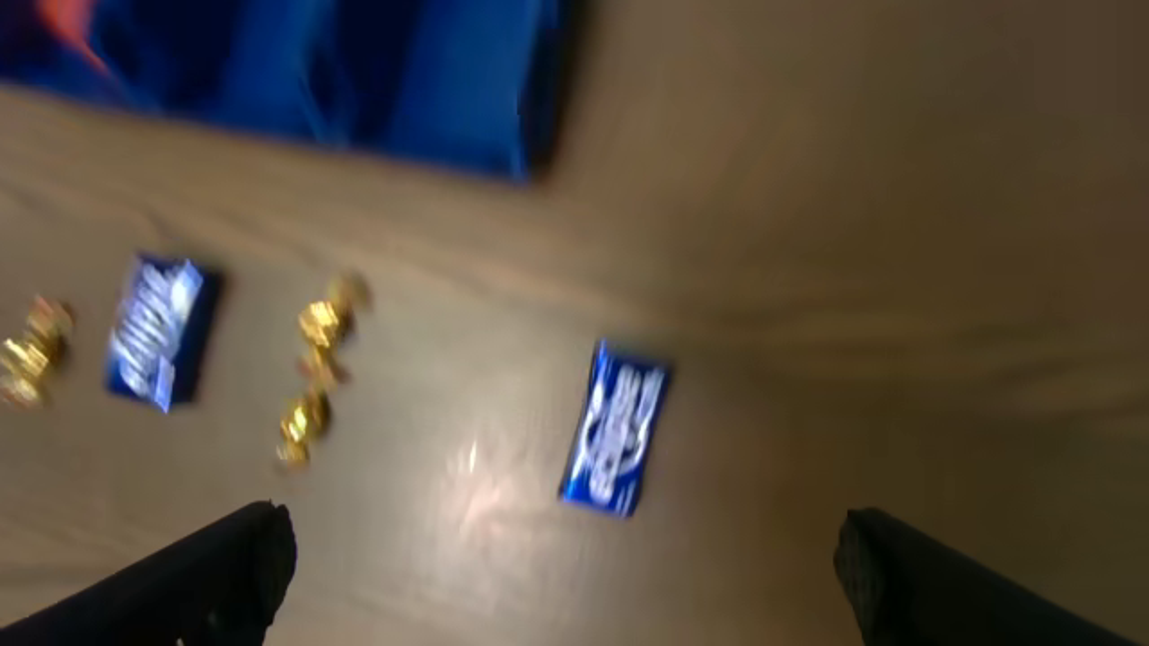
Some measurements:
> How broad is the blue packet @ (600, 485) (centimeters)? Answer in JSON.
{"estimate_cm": 3.4}
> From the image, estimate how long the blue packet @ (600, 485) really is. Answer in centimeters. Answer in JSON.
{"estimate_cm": 7.4}
